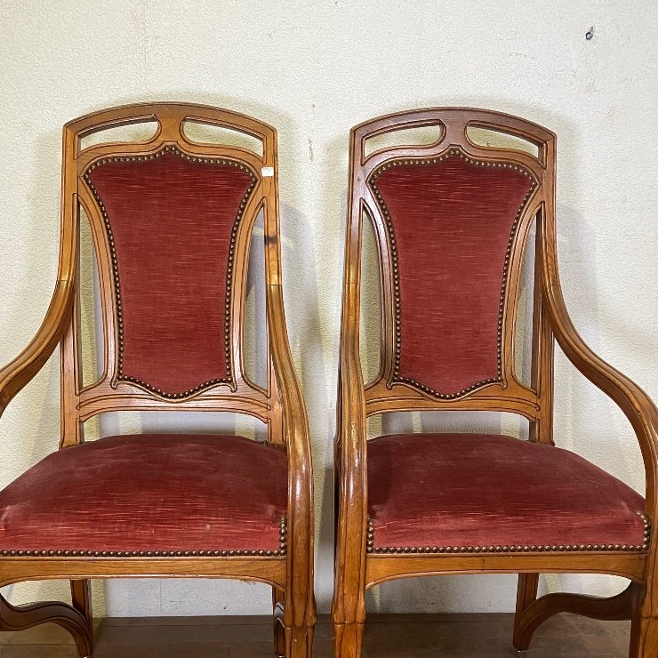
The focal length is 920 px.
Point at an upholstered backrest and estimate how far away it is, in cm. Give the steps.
Position in the image: (169, 253)
Edge pixels: (163, 407), (175, 103)
Apparent size = √((175 - 163)² + (407 - 103)²) = 304 px
Real size ≈ 61.3 cm
Distance = focal length · real size / apparent size = 920 · 61.3 / 304 = 185.5 cm
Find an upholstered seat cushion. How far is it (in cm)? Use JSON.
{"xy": [145, 498], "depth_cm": 150.3}
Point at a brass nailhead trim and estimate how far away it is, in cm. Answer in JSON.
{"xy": [134, 552], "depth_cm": 148.5}
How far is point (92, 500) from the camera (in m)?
1.497
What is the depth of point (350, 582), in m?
1.510
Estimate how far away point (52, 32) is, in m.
1.931
